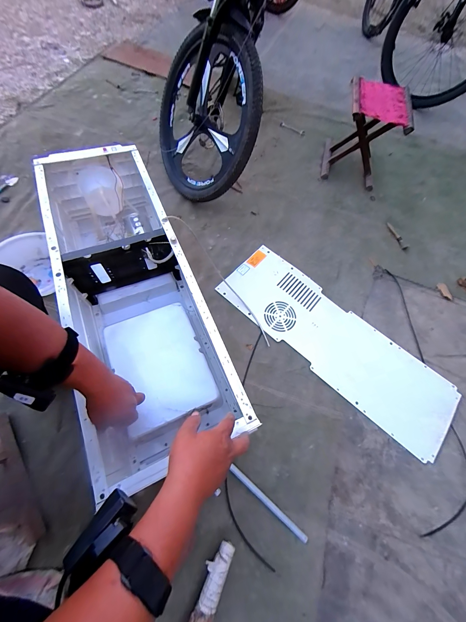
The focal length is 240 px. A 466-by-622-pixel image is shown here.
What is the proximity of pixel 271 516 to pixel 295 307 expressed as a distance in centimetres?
61.7

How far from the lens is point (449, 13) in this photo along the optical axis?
1217mm

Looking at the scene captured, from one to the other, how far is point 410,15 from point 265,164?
1421 millimetres

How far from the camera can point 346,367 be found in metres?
0.816

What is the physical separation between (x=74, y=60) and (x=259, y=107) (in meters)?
1.763

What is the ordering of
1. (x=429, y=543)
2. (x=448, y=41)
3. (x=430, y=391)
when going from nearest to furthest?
(x=429, y=543) < (x=430, y=391) < (x=448, y=41)

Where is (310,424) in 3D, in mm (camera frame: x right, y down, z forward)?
(232, 341, 725)

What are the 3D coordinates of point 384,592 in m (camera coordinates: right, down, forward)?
(0.361, 0.669, 0.575)

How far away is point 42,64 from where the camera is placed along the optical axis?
1.601 m

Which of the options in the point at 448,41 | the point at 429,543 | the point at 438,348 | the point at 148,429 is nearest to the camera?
the point at 148,429

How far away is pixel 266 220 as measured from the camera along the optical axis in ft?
3.494

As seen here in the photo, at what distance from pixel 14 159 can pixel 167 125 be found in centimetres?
75.9

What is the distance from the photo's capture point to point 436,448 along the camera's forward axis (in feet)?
2.389

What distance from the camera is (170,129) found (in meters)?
1.027

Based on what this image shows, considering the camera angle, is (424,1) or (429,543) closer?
(429,543)

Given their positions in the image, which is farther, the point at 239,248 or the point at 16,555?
the point at 239,248

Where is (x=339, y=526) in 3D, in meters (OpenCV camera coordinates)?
(0.276, 0.559, 0.627)

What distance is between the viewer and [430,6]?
1.400 m

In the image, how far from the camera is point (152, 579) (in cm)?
22.1

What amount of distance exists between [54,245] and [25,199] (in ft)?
2.193

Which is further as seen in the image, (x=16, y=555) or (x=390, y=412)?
(x=390, y=412)

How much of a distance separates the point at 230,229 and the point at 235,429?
0.824m

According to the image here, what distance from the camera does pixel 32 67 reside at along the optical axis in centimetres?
158.1
